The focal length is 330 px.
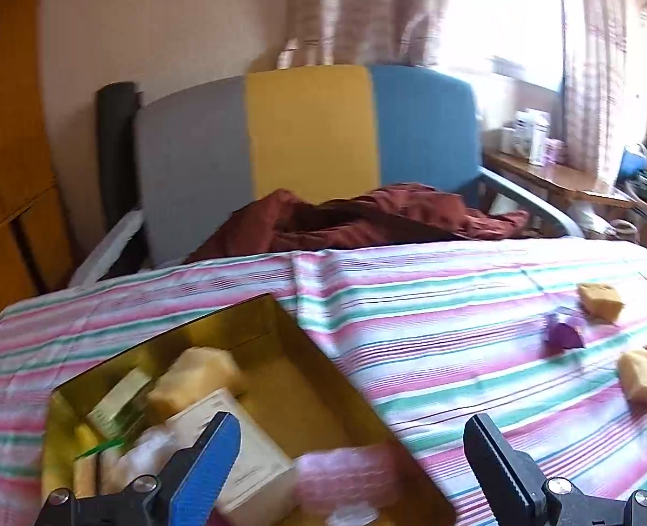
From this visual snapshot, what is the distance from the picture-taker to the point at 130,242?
920 mm

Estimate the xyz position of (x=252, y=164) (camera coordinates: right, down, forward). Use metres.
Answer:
(-0.215, -0.301, 0.960)

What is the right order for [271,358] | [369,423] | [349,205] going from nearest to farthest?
[369,423] → [271,358] → [349,205]

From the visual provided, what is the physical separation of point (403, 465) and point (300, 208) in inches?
22.03

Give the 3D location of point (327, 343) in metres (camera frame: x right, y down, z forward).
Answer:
(0.004, 0.088, 0.355)

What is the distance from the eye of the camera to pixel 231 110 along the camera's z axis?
914 millimetres

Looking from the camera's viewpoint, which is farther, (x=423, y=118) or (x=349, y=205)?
(x=423, y=118)

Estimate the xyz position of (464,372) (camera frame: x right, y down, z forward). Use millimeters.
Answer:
(140, 106, 296)

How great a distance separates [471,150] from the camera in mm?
1026

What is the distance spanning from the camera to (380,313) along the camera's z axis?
1.265 ft

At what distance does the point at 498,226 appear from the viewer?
25.88 inches

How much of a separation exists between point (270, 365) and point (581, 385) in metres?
0.340

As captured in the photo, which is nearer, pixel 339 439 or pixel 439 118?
pixel 339 439

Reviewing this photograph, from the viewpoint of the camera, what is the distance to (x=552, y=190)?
3.052ft

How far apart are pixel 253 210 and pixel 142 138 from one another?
0.593 metres

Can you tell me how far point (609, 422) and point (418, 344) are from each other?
0.761ft

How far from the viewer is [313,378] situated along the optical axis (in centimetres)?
30.0

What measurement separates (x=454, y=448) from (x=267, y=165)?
0.908 m

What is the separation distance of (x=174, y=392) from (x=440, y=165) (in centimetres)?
102.9

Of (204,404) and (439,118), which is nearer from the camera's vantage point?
(204,404)

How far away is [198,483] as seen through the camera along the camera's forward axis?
0.071 m

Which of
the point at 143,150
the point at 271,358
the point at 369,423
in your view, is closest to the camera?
the point at 369,423

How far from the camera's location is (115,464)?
18.8cm
